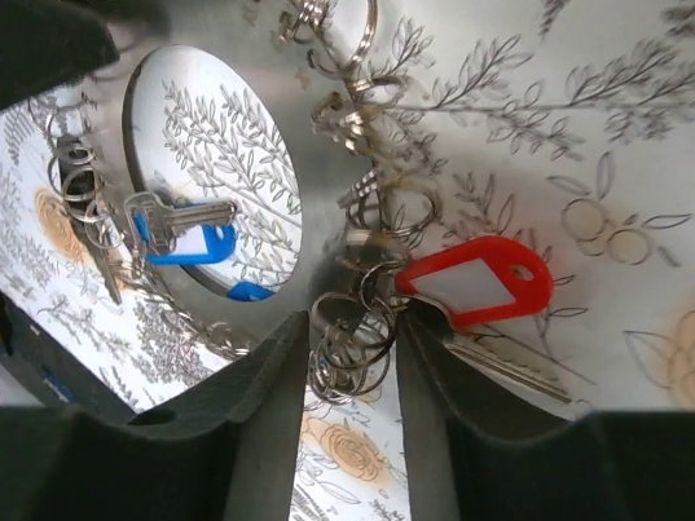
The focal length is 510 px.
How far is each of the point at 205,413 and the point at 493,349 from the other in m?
0.09

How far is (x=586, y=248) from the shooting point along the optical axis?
11.1cm

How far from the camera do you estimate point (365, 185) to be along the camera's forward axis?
0.14 meters

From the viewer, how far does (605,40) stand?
9.2 centimetres

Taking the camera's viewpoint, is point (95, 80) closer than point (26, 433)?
No

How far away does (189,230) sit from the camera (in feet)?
0.62

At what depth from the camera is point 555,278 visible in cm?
11.8

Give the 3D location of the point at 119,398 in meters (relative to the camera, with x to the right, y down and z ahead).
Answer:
(-0.145, 0.088, 0.324)

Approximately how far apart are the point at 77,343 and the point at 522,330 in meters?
0.29

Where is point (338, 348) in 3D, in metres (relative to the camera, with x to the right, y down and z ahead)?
(-0.003, 0.029, 0.167)

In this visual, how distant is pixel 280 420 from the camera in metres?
0.08

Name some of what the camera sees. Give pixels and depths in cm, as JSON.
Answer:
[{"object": "red-tagged key", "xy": [473, 283], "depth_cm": 12.9}, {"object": "blue-tagged key", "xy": [181, 232], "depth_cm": 19.0}]

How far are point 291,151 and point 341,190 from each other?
0.02 metres

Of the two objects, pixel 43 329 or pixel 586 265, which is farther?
pixel 43 329

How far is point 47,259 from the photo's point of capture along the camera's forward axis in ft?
0.96

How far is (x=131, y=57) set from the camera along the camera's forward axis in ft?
0.56

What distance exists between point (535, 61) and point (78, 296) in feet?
0.90

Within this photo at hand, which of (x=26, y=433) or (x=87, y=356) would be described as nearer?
(x=26, y=433)
